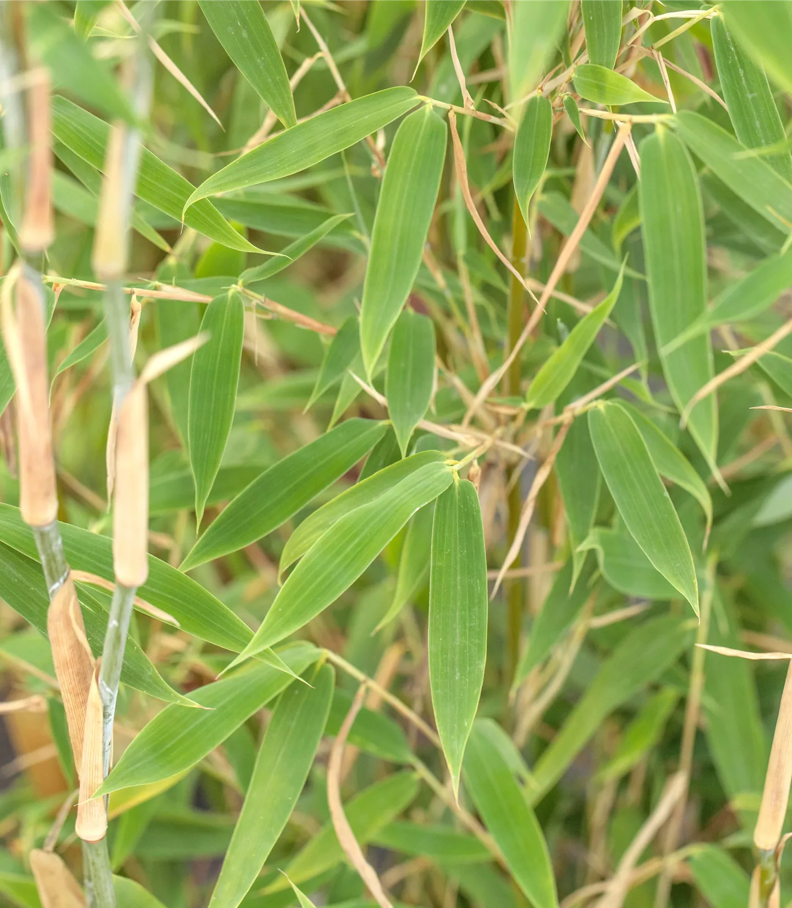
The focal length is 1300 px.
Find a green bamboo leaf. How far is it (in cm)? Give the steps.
Location: (677, 275)
Edges: (659, 128), (710, 466)
Span in pixels = sqrt((710 - 659)^2 + (466 - 128)^2) = 342 px
Actual span: about 11.1 cm
Depth = focal length * actual span / span in pixels = 1300 * 11.1 / 342 = 42.2 cm
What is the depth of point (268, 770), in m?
0.532
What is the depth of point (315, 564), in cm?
45.9
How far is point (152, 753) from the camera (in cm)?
50.2
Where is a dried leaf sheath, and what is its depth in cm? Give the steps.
Location: (132, 490)
Edges: (129, 585), (138, 381)
Span in pixels = sqrt((138 - 129)^2 + (585 - 381)^2) = 204 px
Actual span: about 5.7 cm
Depth = focal length * actual span / span in pixels = 1300 * 5.7 / 204 = 36.3 cm
